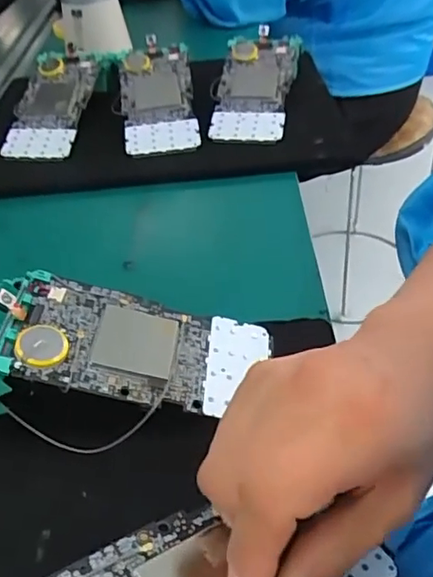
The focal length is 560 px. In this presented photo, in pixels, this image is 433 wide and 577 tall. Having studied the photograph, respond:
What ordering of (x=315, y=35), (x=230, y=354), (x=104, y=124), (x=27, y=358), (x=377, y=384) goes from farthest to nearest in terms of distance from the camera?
(x=315, y=35) → (x=104, y=124) → (x=230, y=354) → (x=27, y=358) → (x=377, y=384)

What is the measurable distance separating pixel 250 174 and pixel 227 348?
21.1 cm

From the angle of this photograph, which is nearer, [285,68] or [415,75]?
[285,68]

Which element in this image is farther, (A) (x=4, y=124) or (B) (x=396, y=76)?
(B) (x=396, y=76)

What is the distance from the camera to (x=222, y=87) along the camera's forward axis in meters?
0.53

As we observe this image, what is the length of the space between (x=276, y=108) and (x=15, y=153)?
0.24 m

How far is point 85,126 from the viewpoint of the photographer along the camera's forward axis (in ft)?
1.69

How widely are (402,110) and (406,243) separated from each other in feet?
2.55

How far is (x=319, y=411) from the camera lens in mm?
181

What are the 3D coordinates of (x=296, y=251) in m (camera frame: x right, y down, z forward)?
(0.068, -0.032, 0.476)

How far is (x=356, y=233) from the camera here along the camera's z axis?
164.3 centimetres

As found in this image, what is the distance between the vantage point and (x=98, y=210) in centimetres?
46.0

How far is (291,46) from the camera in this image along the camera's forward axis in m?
0.55

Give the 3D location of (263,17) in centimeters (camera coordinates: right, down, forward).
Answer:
(6.9, -39.6, 80.7)

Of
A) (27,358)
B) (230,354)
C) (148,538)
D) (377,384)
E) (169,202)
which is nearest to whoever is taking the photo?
(377,384)

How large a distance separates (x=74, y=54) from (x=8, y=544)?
0.47 m

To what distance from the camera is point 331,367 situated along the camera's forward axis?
195mm

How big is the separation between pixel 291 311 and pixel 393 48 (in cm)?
66.6

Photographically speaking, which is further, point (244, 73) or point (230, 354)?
point (244, 73)

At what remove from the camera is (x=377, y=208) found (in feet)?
5.24

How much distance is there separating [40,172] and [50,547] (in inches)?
13.19

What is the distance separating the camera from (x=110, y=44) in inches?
27.91

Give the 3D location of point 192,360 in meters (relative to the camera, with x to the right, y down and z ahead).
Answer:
(-0.012, 0.037, 0.290)
